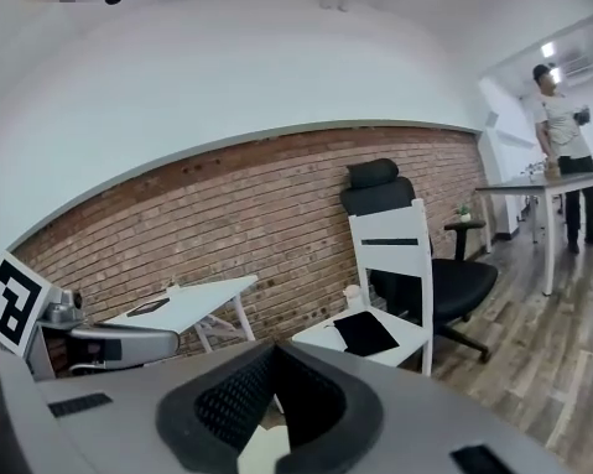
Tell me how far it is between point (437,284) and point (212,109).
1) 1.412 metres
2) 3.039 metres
1) 1.412 metres
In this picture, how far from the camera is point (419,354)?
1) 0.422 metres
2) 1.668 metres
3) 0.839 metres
3) 0.839 metres
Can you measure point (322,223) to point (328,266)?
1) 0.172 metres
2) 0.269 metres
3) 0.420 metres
2) 0.269 metres
